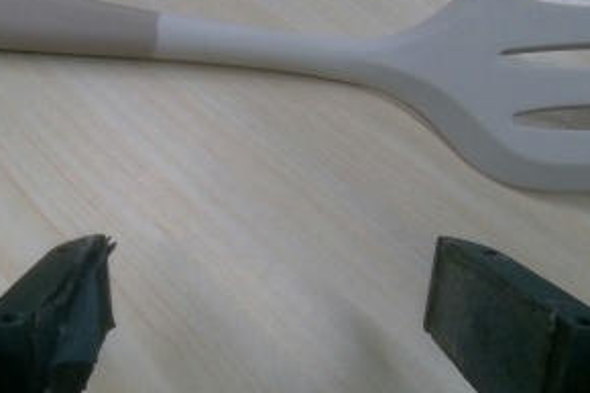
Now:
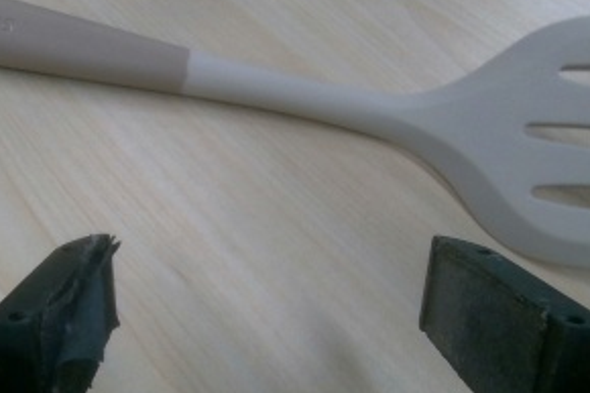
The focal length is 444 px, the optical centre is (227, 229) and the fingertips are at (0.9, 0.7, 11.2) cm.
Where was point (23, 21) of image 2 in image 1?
out of view
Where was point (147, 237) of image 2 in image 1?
[128, 196]
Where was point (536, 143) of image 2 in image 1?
[513, 70]
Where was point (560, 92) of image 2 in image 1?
[535, 15]
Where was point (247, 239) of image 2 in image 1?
[228, 191]
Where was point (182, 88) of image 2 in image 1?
[154, 52]
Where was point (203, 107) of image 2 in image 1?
[178, 70]
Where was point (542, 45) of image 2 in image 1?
out of view
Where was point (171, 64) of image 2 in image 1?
[141, 28]
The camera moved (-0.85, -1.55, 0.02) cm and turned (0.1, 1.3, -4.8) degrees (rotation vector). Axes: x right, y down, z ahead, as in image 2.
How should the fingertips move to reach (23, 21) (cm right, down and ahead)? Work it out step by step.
Match in image 1: out of view, so can't triangulate
Estimated depth ≈ 15.4 cm
Right of the camera = (x − centre x) × depth / focal length = (23 − 227) × 15.4 / 444 = -7.1 cm
Down from the camera = (y − centre y) × depth / focal length = (21 − 229) × 15.4 / 444 = -7.2 cm
From the fingertips = (right, down, depth) − fingertips = (-7.1, -7.2, 15.4) − (0.9, 0.7, 11.2) = (-8.0, -7.9, 4.2) cm
Is that point where the fingertips would close? no
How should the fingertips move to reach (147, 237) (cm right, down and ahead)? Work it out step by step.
Match in image 1: (128, 196)
Lens distortion: small
Without the rotation = (128, 196) rotated by (-0.1, -1.3, 4.8) degrees = (120, 188)
Shift in y = 188 − 237 = -49 px
Pixels from centre = 188 − 229 = -41 px
Depth = (focal length × move down − pixels from centre × move ahead) / shift = (444 × (-1.55) − (-41) × 0.02) / (-49) = (-688.2 − (-0.82)) / (-49) = -687.38 / (-49) = 14.0 cm
Right of the camera = (x − centre x) × depth / focal length = (147 − 227) × 14.0 / 444 = -2.5 cm
Down from the camera = (y − centre y) × depth / focal length = (237 − 229) × 14.0 / 444 = 0.3 cm
From the fingertips = (right, down, depth) − fingertips = (-2.5, 0.3, 14.0) − (0.9, 0.7, 11.2) = (-3.4, -0.4, 2.8) cm
Is that point where the fingertips would close? no
